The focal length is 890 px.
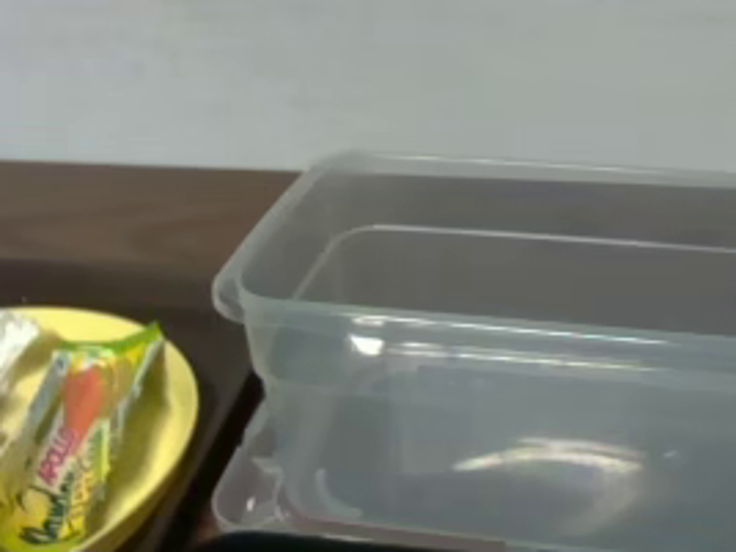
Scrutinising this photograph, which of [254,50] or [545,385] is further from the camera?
[254,50]

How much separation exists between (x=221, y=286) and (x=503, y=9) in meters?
0.338

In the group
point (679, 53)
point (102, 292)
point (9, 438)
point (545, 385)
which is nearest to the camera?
point (545, 385)

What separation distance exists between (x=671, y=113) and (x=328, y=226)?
30.2 centimetres

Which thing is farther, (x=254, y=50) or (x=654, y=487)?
(x=254, y=50)

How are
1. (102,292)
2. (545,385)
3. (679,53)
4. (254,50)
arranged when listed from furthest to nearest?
(254,50) → (679,53) → (102,292) → (545,385)

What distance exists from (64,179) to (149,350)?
27.9 cm

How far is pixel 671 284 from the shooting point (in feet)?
1.220

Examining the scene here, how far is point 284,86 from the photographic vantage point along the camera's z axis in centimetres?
61.2

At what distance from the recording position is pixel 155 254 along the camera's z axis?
1.774 feet

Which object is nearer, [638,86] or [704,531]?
[704,531]

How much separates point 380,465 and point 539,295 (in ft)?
0.382

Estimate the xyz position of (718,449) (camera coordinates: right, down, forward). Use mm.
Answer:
(111, 55, 268)

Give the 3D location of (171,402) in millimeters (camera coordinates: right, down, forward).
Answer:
(-78, 52, 385)

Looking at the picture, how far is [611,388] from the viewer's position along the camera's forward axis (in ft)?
0.879

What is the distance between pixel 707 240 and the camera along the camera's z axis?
36.1cm

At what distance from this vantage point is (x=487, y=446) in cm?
29.5

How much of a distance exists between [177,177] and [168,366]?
264mm

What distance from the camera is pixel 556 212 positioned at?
37.2 cm

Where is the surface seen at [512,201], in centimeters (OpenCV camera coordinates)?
(6.2, -3.1, 37.4)

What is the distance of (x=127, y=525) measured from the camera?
0.325 meters

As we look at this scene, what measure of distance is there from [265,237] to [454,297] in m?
0.107

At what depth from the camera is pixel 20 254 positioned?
1.798 ft
